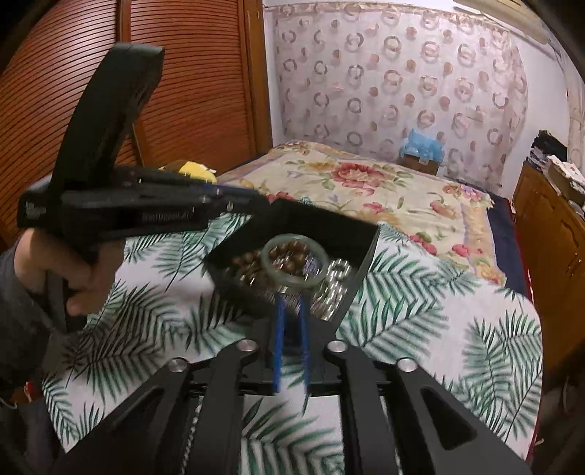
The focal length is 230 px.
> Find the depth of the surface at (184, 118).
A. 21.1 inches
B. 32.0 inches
B
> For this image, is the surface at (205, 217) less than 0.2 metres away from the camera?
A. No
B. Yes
B
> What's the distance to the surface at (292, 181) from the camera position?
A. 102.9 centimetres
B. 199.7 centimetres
A
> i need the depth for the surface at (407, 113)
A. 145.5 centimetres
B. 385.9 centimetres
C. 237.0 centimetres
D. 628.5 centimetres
A
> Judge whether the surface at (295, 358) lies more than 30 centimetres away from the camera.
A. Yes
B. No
B
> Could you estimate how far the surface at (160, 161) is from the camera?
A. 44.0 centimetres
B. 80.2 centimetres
B
